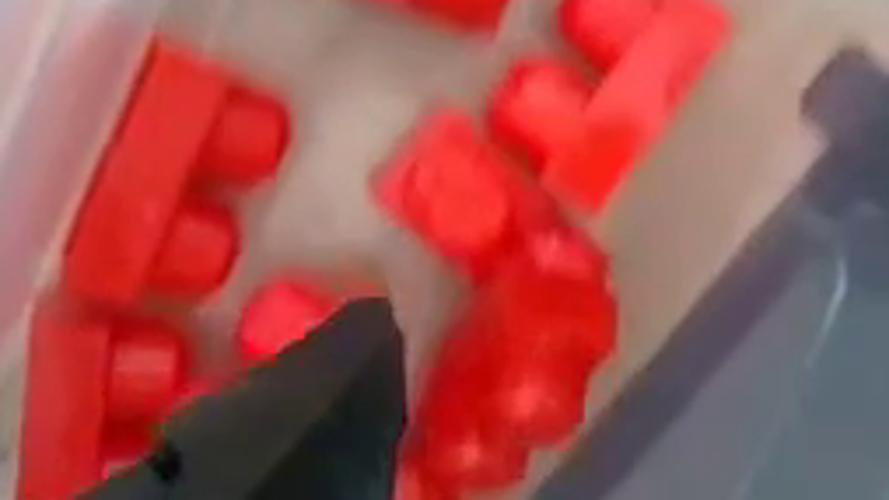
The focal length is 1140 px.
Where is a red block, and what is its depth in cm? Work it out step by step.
Pixel: (197, 141)
Opposite edges: (127, 302), (228, 75)
Size in the image = sqrt((228 - 127)^2 + (302 - 75)^2) = 248 px
Real size ≈ 6.0 cm
Distance from the camera = focal length * real size / size in the image = 1140 * 6.0 / 248 = 27.6 cm
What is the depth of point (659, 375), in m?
0.348
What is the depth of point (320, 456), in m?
0.084
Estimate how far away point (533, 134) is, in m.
0.293
